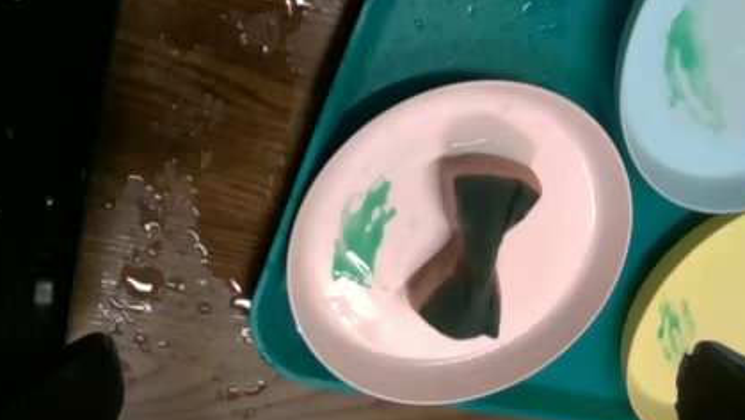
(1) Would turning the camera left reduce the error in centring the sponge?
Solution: no
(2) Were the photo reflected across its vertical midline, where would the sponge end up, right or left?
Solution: left
